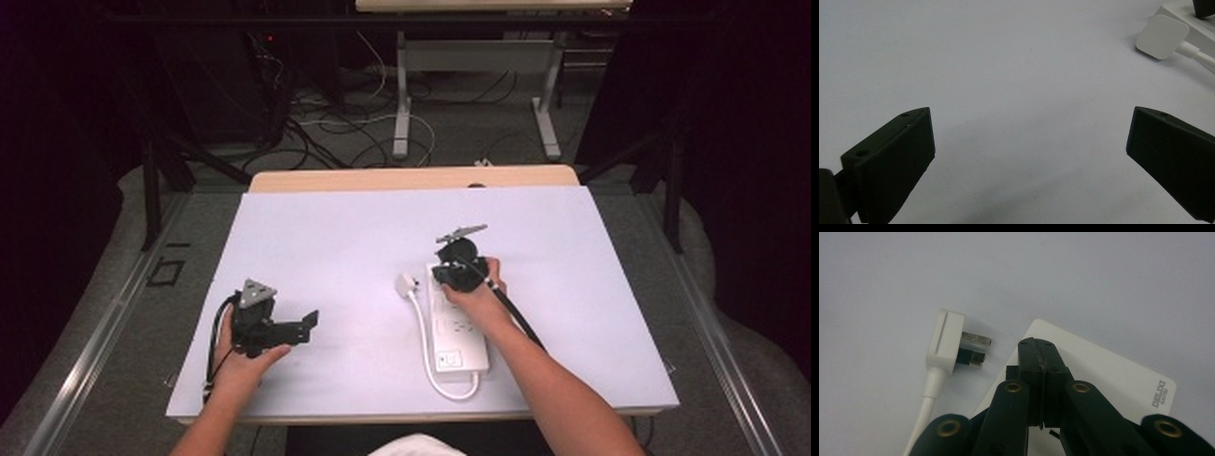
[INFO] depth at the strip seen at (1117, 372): 10.7 cm
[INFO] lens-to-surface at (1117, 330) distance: 14.4 cm
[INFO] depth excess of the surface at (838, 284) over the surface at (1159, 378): 8.4 cm
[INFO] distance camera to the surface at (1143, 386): 10.3 cm
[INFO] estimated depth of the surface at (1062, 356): 11.4 cm
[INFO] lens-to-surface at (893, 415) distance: 13.3 cm
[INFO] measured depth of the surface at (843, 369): 15.0 cm
